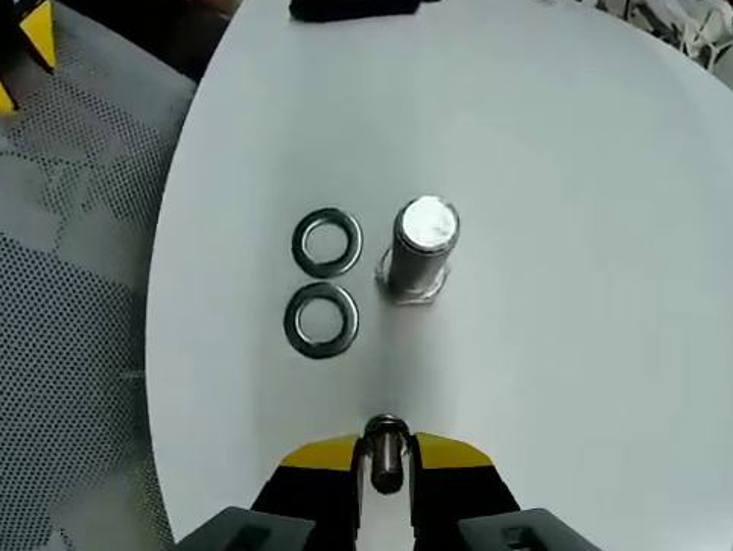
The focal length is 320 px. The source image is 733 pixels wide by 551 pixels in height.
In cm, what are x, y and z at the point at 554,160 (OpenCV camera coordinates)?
(11.6, -7.3, 16.6)

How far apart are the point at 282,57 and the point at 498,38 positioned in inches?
6.89

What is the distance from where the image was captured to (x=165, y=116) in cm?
19.1

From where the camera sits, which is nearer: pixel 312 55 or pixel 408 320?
pixel 408 320

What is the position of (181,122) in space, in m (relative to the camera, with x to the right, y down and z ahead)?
(-0.147, -0.125, 0.205)

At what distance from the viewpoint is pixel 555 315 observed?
0.474 feet

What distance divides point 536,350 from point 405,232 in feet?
0.337

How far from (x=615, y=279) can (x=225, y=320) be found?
0.220m

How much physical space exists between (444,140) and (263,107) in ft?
0.395

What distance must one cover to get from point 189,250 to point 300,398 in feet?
0.346

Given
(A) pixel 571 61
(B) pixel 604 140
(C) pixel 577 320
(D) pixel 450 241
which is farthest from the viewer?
(A) pixel 571 61

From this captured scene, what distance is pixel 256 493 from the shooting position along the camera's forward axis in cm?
13.2

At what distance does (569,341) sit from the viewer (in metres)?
0.141

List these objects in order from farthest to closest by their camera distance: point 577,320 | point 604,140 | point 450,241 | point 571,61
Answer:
point 571,61
point 604,140
point 577,320
point 450,241

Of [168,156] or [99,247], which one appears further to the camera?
[168,156]

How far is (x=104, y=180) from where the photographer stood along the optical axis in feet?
0.509

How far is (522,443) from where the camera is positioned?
130mm

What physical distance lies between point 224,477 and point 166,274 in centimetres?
12.0

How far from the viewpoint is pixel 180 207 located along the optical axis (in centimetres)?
17.4

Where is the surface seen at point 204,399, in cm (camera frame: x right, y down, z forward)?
(-8.7, 6.5, 14.6)

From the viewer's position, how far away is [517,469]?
0.127 meters

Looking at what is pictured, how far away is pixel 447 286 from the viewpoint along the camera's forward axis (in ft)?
0.497

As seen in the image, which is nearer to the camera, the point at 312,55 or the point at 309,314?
the point at 309,314
